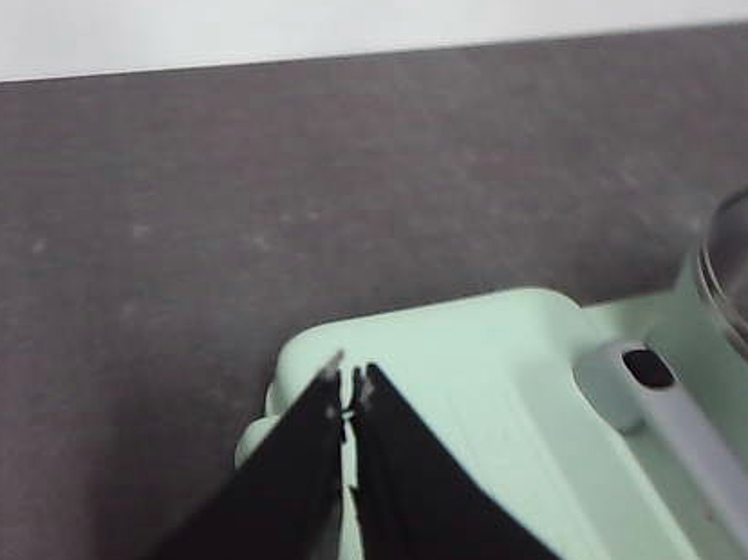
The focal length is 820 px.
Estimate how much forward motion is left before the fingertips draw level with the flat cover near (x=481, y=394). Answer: 21.4 cm
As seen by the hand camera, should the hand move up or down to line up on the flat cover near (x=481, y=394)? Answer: down
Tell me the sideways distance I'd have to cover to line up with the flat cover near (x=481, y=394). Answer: 5.9 cm right
